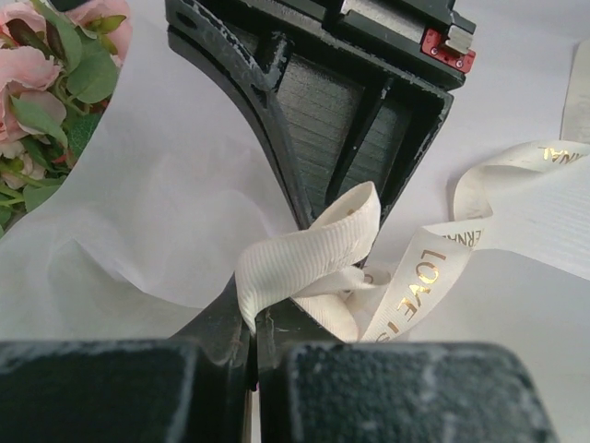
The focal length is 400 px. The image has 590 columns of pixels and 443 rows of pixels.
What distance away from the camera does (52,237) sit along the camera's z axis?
20.6cm

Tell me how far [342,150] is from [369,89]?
22mm

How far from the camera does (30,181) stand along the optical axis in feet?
0.871

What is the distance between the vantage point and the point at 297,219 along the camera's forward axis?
144mm

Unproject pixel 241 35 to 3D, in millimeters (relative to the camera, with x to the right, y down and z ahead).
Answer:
(-17, -60, 126)

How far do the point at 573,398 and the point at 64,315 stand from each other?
11.12 inches

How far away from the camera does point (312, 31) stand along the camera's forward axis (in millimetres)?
121

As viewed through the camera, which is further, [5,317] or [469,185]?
[469,185]

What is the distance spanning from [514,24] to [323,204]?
36.6 cm

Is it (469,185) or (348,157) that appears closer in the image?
(348,157)

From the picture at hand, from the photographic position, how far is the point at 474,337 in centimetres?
24.9

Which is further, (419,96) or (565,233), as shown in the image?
(565,233)

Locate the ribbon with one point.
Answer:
(310, 254)

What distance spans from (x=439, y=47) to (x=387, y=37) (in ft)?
0.060

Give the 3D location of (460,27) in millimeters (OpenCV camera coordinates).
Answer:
(51, -60, 128)

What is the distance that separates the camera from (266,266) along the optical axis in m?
0.104

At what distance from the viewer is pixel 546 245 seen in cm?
28.1

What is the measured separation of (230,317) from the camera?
90 millimetres
